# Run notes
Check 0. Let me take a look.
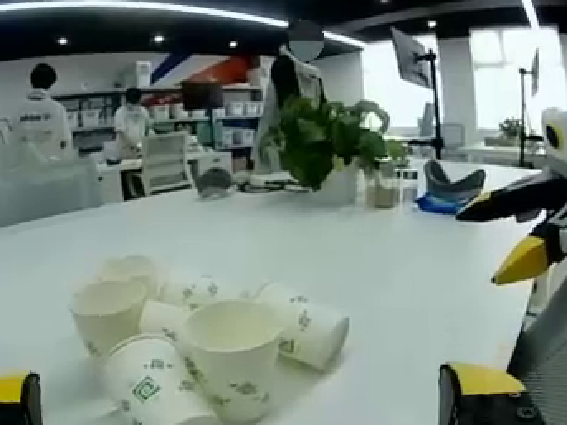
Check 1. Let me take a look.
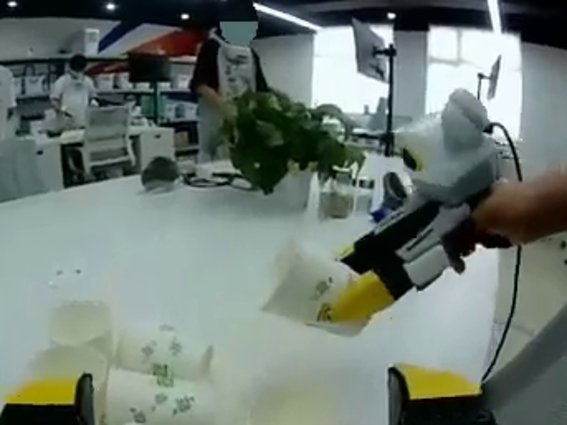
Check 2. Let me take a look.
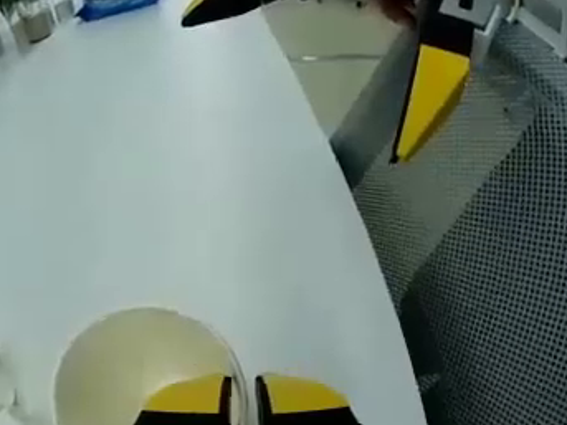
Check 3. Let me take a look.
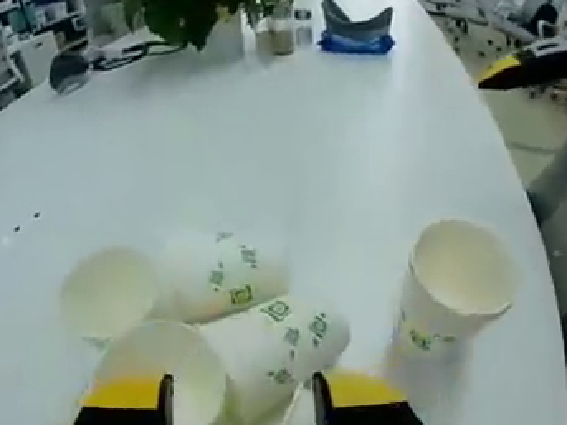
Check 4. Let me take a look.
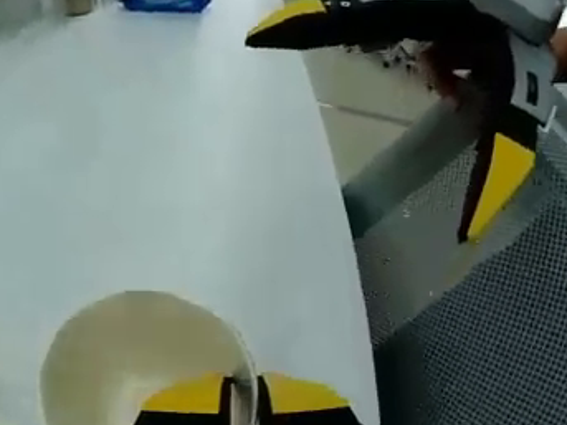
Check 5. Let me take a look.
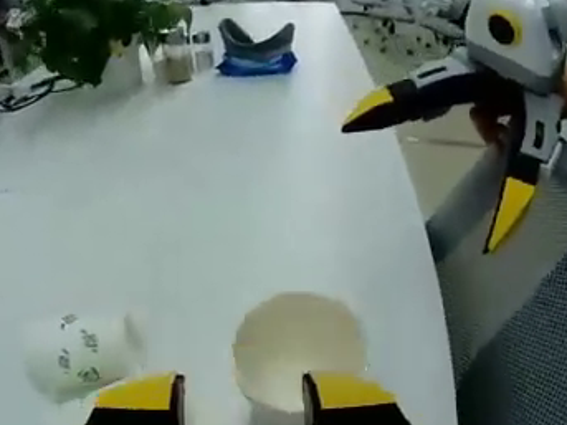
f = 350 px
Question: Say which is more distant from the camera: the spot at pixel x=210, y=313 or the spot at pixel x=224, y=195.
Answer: The spot at pixel x=224, y=195

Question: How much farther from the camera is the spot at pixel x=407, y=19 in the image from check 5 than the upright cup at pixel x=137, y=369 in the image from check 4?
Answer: 10.8 feet

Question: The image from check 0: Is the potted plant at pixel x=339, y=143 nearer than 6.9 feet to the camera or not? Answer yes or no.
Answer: Yes

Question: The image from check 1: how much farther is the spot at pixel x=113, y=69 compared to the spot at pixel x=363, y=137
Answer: 8.8 feet

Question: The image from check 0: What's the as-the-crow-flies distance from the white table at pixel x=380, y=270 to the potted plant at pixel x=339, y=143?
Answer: 1.5 feet

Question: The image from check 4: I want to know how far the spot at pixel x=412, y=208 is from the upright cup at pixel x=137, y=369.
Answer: 0.8 feet

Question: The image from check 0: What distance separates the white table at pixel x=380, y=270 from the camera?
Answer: 1.7 feet

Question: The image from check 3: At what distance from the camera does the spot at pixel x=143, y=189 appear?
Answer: 1.3 feet

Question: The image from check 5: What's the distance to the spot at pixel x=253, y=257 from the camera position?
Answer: 1.2 feet

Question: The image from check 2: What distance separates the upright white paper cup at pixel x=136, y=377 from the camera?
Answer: 0.4 feet

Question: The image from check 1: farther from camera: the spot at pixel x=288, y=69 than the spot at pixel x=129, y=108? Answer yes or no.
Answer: Yes

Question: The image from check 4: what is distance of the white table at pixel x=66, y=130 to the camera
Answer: 1.0 feet

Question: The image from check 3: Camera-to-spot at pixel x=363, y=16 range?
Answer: 3.6 feet

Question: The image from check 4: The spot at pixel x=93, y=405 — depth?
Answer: 0.3 feet

